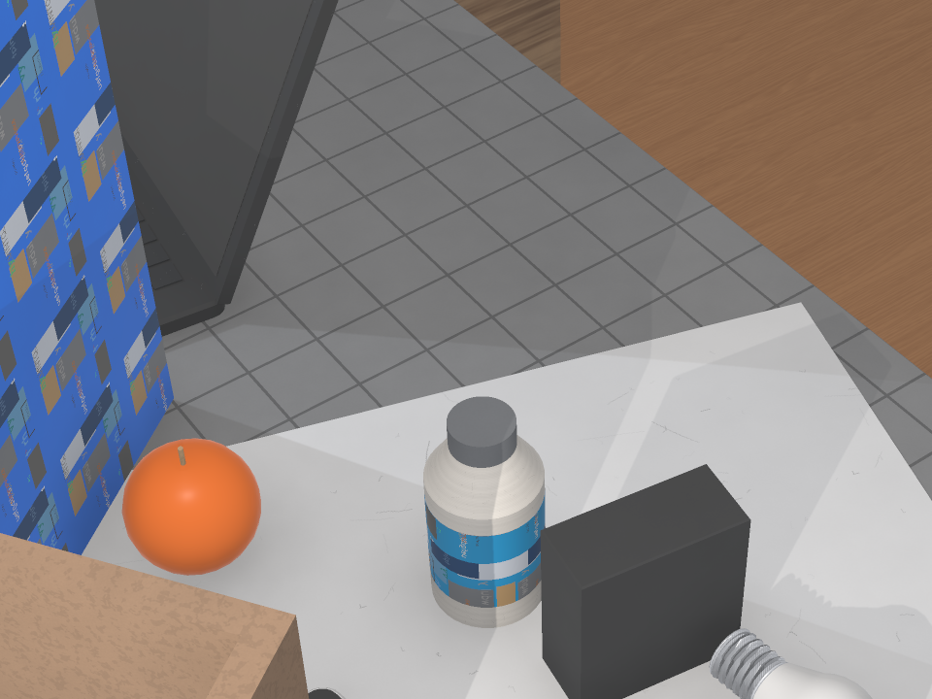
(1) How far does the camera sit from the box near (x=643, y=585), in m? Round it. Digits only.
Solution: 0.81
(2) Would you say the bottle near (x=484, y=516) lies more than 0.5 m from where the camera is?
Solution: Yes
(3) What distance separates the spot at pixel (x=514, y=83) from the camera, in m? Round it. Digits only.
Solution: 1.19
(4) Tell me the distance from the viewpoint to the spot at pixel (x=702, y=548). [m] Round it. Digits only.
Solution: 0.81
